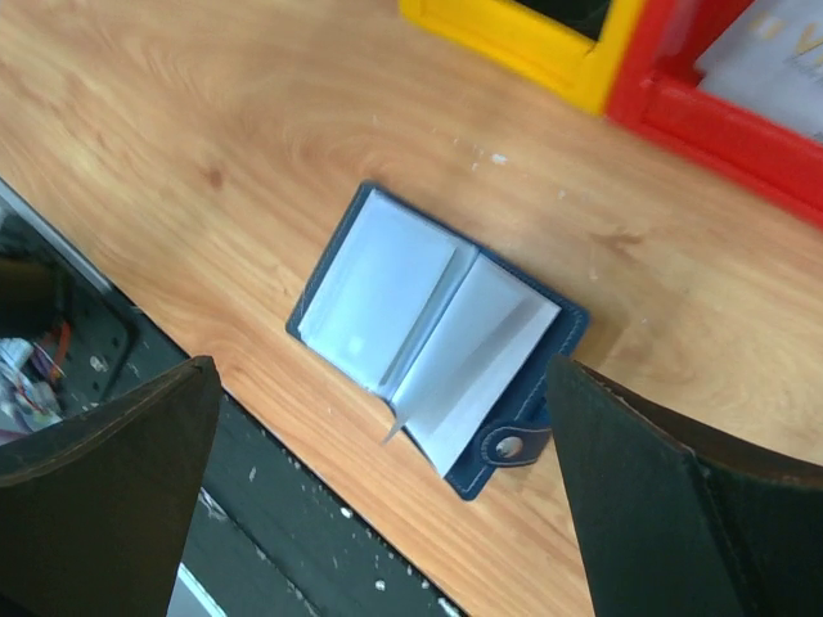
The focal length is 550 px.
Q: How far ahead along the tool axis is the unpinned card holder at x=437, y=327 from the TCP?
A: 94mm in the pointing direction.
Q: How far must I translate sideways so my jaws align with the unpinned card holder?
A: About 35mm to the right, I think.
